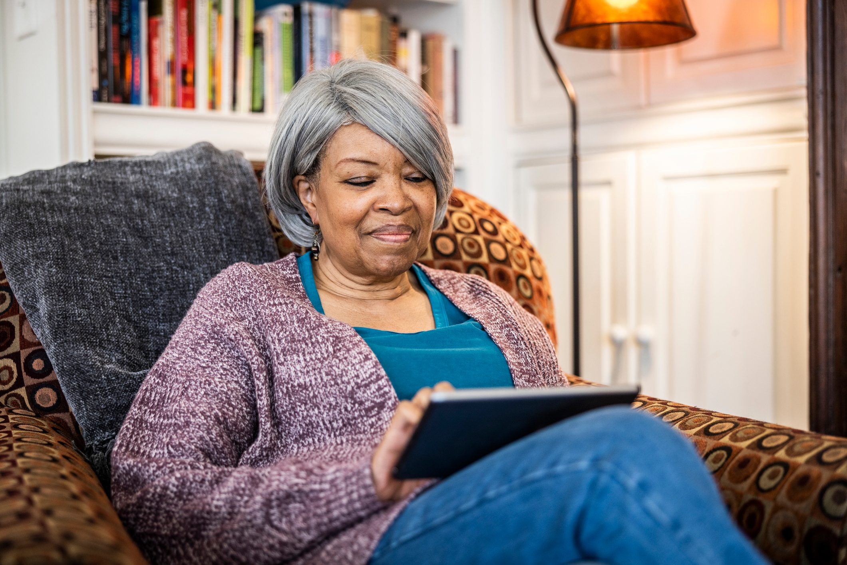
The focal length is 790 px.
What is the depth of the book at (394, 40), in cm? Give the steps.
Edge pixels: (394, 15), (394, 66)
Real size: about 14.1 cm
Apparent size = 66 - 15 = 51 px
Distance from the camera = focal length * real size / apparent size = 790 * 14.1 / 51 = 218.4 cm
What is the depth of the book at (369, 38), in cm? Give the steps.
Edge pixels: (371, 8), (371, 60)
Real size: about 14.0 cm
Apparent size = 60 - 8 = 52 px
Distance from the camera = focal length * real size / apparent size = 790 * 14.0 / 52 = 212.7 cm
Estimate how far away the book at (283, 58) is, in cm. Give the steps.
Edge pixels: (273, 6), (278, 109)
Real size: about 26.2 cm
Apparent size = sqrt((278 - 273)^2 + (109 - 6)^2) = 103 px
Distance from the camera = focal length * real size / apparent size = 790 * 26.2 / 103 = 201.0 cm
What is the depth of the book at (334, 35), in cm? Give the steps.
Edge pixels: (335, 7), (334, 63)
Real size: about 14.8 cm
Apparent size = sqrt((335 - 334)^2 + (63 - 7)^2) = 56 px
Distance from the camera = focal length * real size / apparent size = 790 * 14.8 / 56 = 208.8 cm
